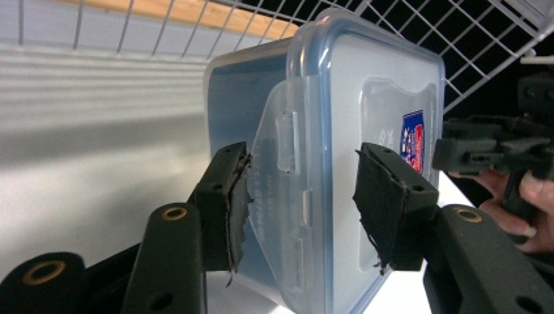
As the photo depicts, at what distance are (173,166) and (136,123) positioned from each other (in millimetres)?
34

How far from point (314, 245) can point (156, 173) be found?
98 mm

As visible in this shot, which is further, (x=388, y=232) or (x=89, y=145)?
(x=89, y=145)

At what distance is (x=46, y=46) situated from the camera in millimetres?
164

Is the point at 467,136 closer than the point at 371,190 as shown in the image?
No

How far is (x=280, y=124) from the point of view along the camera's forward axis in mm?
99

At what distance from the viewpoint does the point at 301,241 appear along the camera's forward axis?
106mm

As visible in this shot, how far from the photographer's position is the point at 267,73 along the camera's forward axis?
108 mm

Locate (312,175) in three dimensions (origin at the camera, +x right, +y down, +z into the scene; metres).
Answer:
(0.012, 0.006, 0.096)

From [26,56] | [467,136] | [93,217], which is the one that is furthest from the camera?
[467,136]

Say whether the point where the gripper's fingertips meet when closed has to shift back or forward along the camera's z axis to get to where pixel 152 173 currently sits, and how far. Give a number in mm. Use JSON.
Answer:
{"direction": "forward", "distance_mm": 42}

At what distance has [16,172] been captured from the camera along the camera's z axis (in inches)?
4.68

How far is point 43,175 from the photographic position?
124mm

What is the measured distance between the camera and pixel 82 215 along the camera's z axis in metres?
0.124

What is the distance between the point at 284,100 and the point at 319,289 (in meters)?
0.070

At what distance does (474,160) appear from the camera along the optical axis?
0.207 m

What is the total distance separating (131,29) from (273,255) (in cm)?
20.3

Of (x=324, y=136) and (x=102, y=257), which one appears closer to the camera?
(x=324, y=136)

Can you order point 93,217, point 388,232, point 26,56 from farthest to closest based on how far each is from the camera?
1. point 26,56
2. point 93,217
3. point 388,232

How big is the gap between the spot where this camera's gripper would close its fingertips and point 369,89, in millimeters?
56

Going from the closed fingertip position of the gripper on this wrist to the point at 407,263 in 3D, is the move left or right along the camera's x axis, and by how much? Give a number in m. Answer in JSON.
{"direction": "right", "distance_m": 0.026}

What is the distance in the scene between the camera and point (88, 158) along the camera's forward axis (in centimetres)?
13.9

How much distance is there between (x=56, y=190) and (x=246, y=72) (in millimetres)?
98

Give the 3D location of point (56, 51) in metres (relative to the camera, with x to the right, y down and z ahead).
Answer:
(-0.130, -0.062, 0.166)

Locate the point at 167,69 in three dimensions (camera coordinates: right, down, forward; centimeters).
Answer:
(-8.1, -6.5, 21.0)

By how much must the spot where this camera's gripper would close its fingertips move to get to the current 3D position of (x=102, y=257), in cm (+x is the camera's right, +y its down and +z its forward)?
(-8.3, 4.0, 0.7)

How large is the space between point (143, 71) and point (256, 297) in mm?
164
